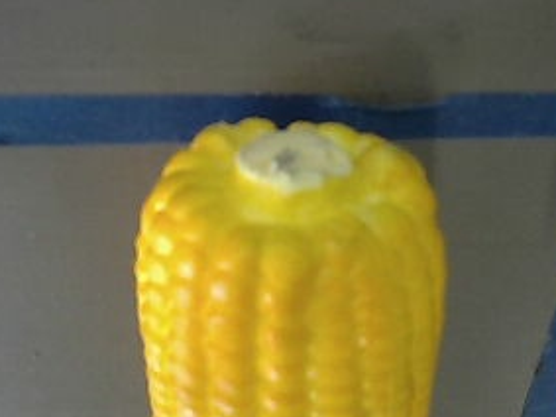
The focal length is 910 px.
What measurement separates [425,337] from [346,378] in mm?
16

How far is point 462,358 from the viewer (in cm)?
20.9

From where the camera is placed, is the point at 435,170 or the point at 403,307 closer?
the point at 403,307

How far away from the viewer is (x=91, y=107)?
6.11 inches

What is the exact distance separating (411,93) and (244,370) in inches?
2.42

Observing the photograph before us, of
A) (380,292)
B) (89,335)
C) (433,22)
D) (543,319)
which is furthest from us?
(543,319)

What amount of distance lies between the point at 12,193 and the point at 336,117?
6.0 cm

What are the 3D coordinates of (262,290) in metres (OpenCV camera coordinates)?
(-0.002, 0.012, 0.132)

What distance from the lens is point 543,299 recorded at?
0.666ft

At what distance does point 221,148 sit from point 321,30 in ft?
0.095

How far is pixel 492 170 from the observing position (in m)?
0.180

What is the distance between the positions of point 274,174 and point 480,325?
8.6cm

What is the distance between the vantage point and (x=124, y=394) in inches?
7.68

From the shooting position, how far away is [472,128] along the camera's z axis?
173mm

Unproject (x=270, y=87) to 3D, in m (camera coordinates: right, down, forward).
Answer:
(-0.001, -0.021, 0.160)

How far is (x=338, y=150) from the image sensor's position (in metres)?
0.144

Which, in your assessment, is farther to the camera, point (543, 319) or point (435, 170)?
point (543, 319)

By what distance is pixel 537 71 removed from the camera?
0.169 m

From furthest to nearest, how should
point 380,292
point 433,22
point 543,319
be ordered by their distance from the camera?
point 543,319
point 433,22
point 380,292

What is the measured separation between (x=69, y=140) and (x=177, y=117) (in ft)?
0.063

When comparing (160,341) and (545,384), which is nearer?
(160,341)

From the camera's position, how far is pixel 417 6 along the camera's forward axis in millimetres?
156

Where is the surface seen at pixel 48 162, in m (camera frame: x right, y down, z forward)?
(-0.041, -0.008, 0.159)
